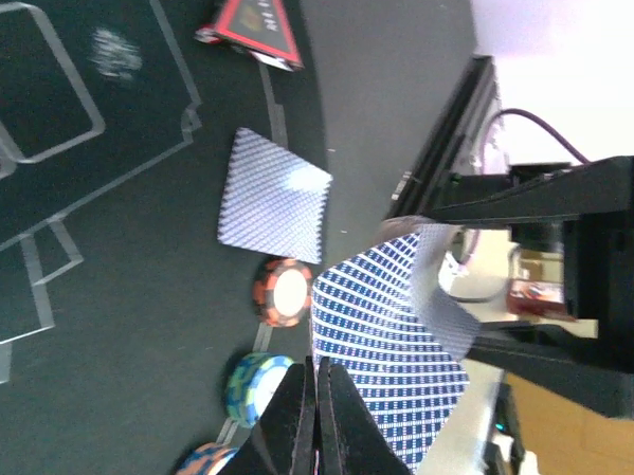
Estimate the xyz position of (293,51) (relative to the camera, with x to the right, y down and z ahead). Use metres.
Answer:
(-0.013, -0.106, 0.237)

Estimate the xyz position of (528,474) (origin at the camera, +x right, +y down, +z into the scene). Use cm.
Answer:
(45.9, 51.4, 88.8)

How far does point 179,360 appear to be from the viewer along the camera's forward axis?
0.194 m

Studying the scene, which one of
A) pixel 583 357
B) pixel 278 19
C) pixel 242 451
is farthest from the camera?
pixel 278 19

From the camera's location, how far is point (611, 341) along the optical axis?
16.5cm

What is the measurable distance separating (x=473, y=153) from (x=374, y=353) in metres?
0.491

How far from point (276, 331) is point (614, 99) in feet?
2.117

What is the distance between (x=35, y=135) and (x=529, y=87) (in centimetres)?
69.8

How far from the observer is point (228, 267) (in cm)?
21.7

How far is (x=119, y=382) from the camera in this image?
0.559 feet

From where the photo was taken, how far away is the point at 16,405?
5.52 inches

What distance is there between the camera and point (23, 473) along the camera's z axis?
143 mm

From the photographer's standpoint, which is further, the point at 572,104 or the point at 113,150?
the point at 572,104

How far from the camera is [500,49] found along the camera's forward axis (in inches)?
24.49

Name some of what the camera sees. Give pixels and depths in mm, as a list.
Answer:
- single card (273,201): 240 mm
- red triangle marker (252,16): 210 mm

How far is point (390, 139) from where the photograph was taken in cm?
37.1

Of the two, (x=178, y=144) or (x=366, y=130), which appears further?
(x=366, y=130)

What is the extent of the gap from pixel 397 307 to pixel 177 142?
0.406 feet
